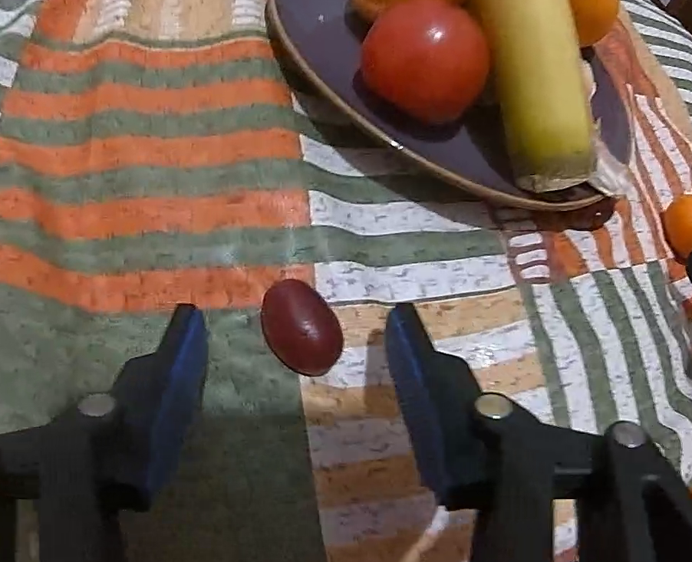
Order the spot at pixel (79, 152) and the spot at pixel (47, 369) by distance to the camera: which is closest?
The spot at pixel (47, 369).

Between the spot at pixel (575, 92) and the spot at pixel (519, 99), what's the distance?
Approx. 2.2 cm.

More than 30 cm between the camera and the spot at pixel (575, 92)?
No.

